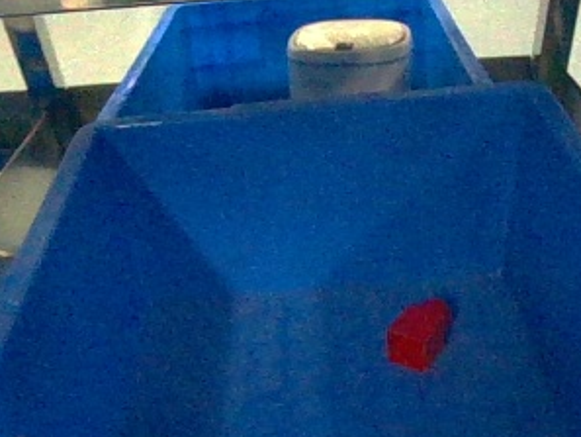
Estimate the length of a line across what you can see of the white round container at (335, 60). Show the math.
Physical span ≈ 12.9 cm
Endpoints: (288, 60), (409, 60)
Span in pixels = 409 − 288 = 121 px
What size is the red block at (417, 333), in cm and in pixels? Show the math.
Physical span ≈ 5.9 cm
Endpoints: (405, 369), (429, 298)
Span in pixels = √((429 − 405)² + (369 − 298)²) = 75 px
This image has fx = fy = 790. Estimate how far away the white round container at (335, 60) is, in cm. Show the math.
Depth = focal length × physical span ÷ span in pixels = 790 × 12.9 ÷ 121 = 84.2 cm
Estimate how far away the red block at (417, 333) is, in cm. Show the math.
Depth = focal length × physical span ÷ span in pixels = 790 × 5.9 ÷ 75 = 62.1 cm
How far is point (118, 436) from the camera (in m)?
0.549
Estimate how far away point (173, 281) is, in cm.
67.4
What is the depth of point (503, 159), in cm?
61.6
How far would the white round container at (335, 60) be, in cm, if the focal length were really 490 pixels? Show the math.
Depth = focal length × physical span ÷ span in pixels = 490 × 12.9 ÷ 121 = 52.2 cm
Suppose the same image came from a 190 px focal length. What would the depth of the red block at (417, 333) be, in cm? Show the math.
Depth = focal length × physical span ÷ span in pixels = 190 × 5.9 ÷ 75 = 14.9 cm
